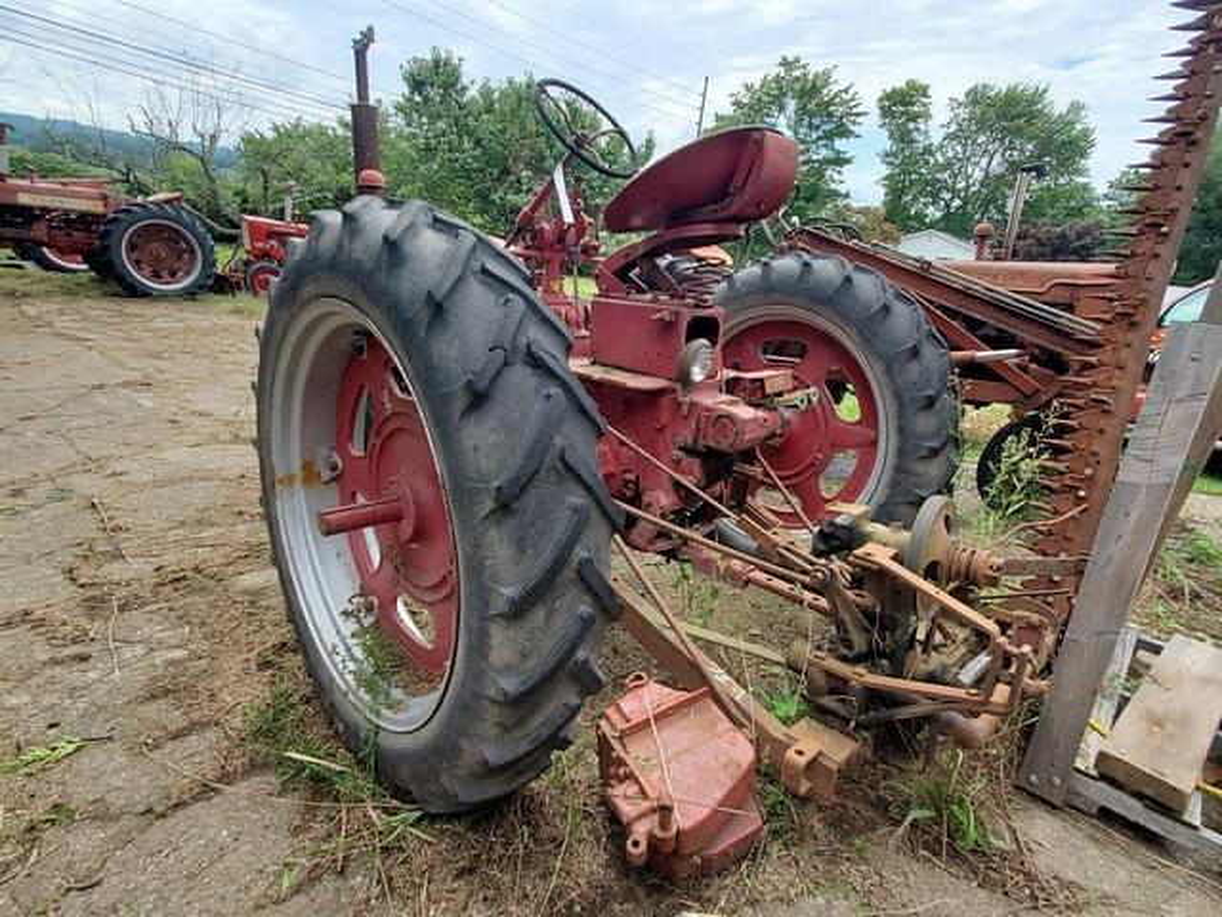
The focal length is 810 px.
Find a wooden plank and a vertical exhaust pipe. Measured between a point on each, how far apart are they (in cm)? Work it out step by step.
Wooden plank: at (1144, 816), depth: about 180.1 cm
Vertical exhaust pipe: at (365, 123), depth: about 370.5 cm
Offset across the image: about 326.3 cm
Depth offset = 370.5 - 180.1 = 190.4 cm
Distance = sqrt(offset across the image^2 + depth offset^2) = sqrt(326.3^2 + 190.4^2) = 377.8 cm
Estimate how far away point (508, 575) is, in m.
1.44
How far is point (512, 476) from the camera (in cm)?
141.2
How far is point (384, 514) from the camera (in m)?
1.88
